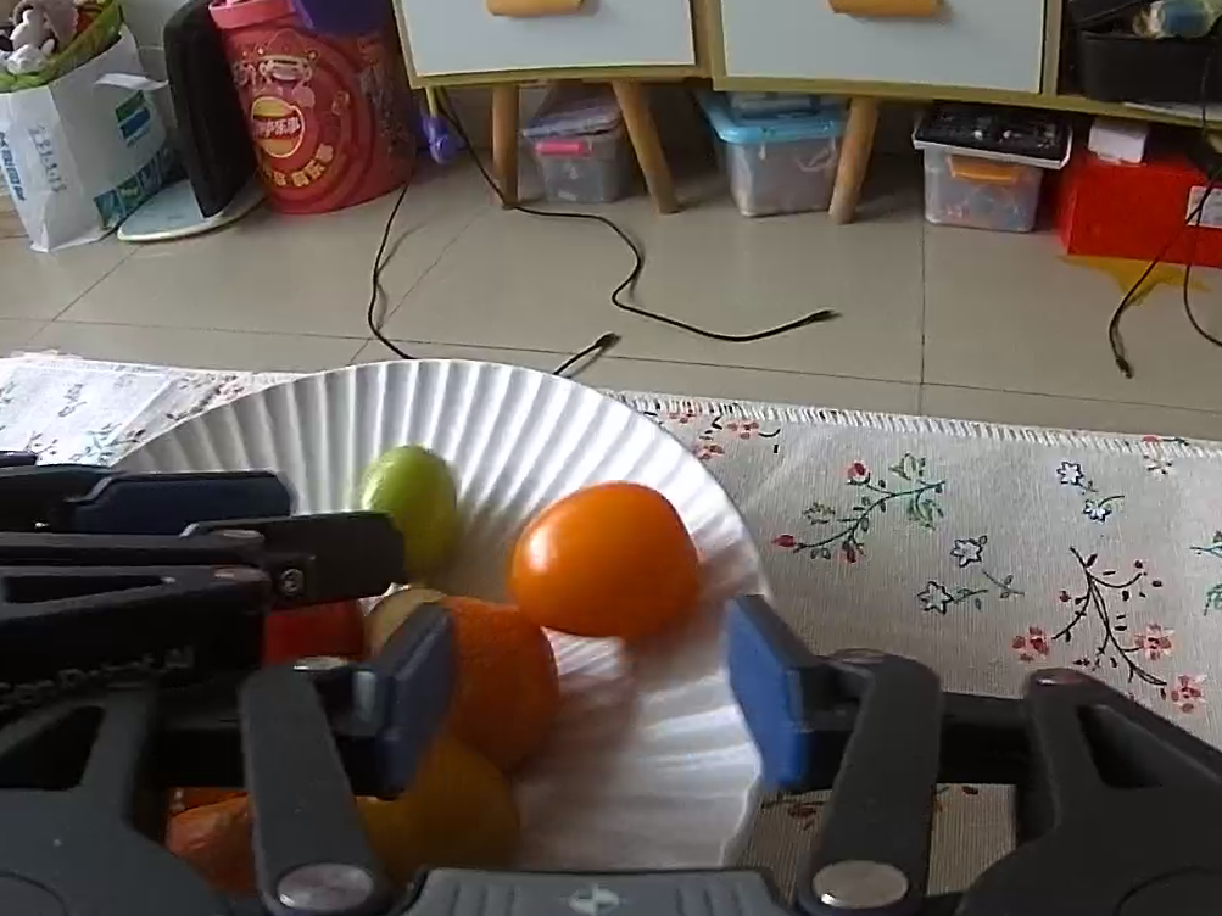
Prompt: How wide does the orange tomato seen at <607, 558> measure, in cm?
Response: 3.8 cm

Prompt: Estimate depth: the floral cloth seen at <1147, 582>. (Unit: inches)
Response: 8.5 in

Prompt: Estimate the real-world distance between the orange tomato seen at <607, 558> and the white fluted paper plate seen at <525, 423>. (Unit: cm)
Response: 7.6 cm

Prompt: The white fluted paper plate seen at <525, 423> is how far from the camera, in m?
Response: 0.241 m

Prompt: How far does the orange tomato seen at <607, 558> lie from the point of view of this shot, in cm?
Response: 17.2 cm

